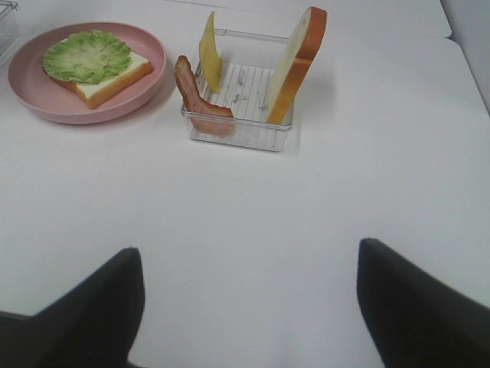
1. Which way to the bacon strip from the tool tip, left or right?
left
2. With 0.55 meters more along my pointing direction, would I still be short of the bacon strip? (yes/no)
no
